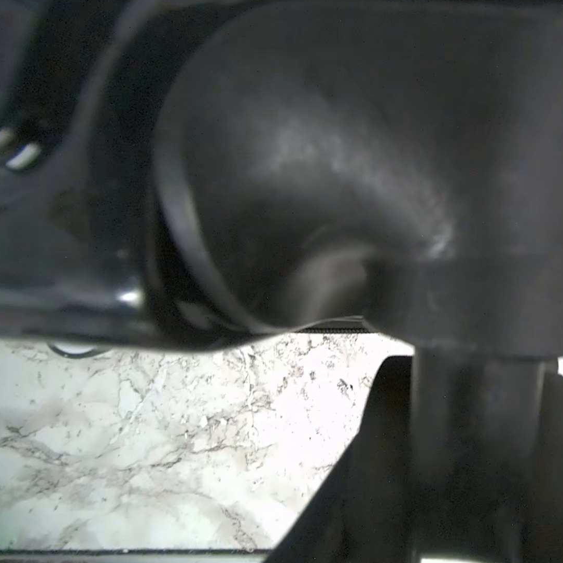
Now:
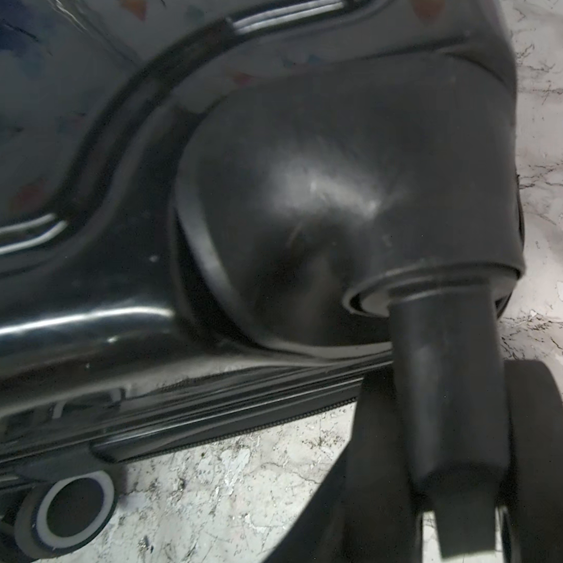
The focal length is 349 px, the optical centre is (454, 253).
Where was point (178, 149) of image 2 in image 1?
moved
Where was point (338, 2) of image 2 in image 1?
out of view
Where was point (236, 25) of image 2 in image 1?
out of view
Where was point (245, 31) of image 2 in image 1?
out of view
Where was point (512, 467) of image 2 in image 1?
moved
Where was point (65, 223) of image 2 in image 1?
moved
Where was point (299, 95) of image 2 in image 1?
moved
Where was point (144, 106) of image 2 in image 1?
moved
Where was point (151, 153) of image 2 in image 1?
moved
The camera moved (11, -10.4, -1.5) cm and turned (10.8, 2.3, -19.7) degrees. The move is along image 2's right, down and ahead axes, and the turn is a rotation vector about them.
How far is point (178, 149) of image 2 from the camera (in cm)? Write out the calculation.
In image 1: it moved, so can't triangulate
Depth by eye ~ 6.3 cm
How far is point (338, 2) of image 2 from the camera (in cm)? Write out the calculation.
In image 1: out of view, so can't triangulate
Depth by eye ~ 6.5 cm
